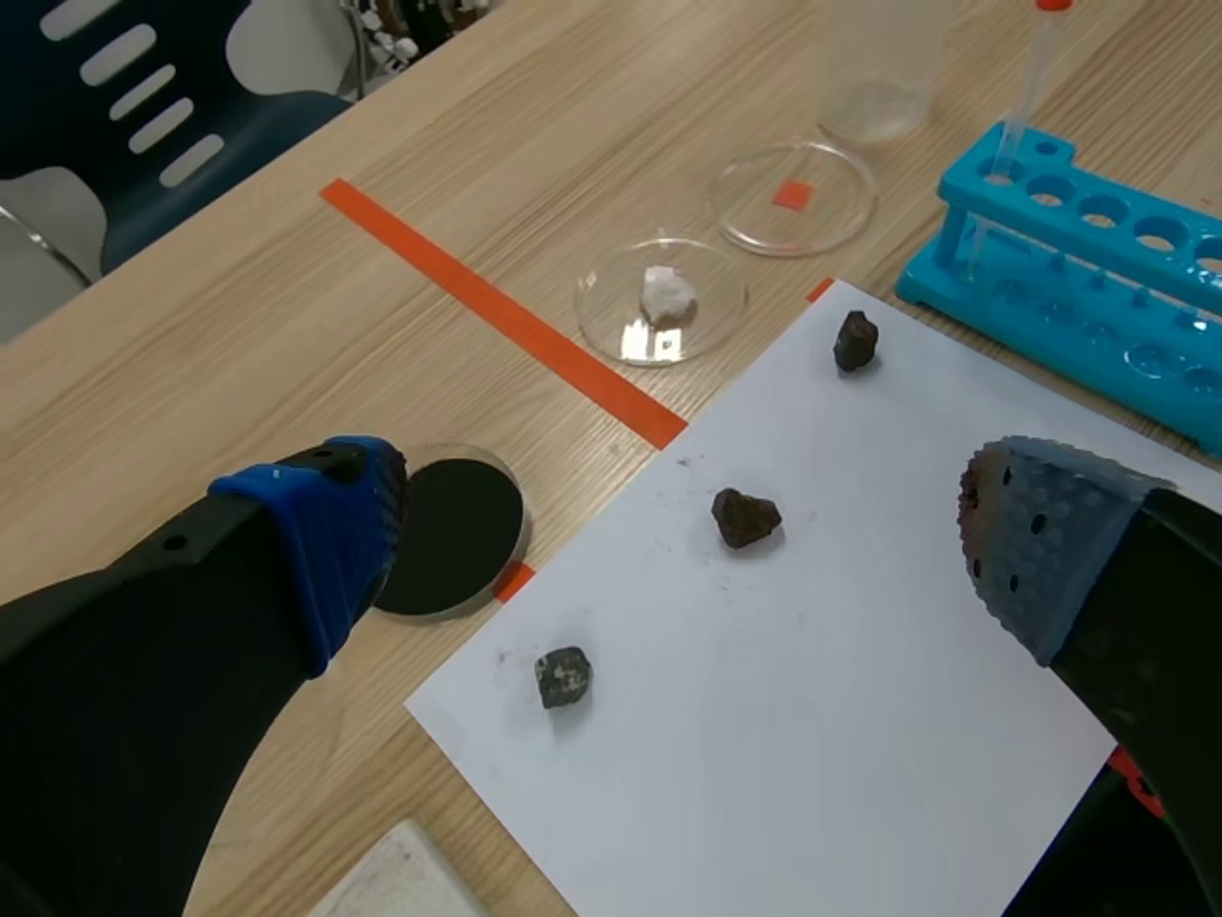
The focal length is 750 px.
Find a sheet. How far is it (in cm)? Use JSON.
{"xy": [821, 726], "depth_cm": 28.1}
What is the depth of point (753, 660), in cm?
29.7
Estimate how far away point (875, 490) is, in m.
0.326
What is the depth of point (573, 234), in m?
0.442
